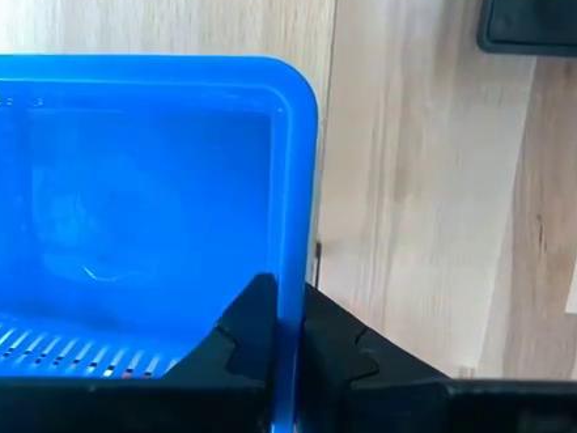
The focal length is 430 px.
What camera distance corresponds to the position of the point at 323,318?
79 mm

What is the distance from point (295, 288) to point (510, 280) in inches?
10.02

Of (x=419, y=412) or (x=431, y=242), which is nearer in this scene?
(x=419, y=412)

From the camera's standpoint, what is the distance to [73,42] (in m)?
0.288

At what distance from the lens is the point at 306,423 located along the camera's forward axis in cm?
8.1

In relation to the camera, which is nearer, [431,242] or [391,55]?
[391,55]

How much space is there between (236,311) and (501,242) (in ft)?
0.833

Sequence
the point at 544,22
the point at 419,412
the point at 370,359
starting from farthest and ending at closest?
the point at 544,22 > the point at 370,359 > the point at 419,412

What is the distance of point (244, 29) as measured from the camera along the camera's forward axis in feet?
0.907

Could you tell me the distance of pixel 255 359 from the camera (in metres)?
0.064

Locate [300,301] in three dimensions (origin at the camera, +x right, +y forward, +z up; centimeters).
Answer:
(0.2, 8.4, -1.7)

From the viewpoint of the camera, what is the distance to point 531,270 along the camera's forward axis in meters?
0.289

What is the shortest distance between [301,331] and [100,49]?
0.284m

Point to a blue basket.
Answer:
(73, 243)

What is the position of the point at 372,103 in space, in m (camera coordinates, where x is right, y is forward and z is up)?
(0.053, 0.278, 0.072)

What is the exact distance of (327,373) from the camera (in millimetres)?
67

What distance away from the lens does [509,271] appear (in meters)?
0.291

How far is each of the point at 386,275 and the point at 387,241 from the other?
0.079 ft
